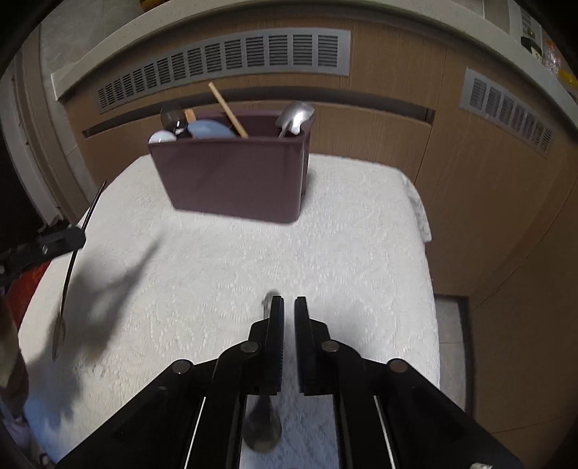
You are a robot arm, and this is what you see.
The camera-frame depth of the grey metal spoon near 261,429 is 12 centimetres.
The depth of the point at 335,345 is 8 centimetres.
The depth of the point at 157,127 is 38 centimetres.
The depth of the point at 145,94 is 31 centimetres.
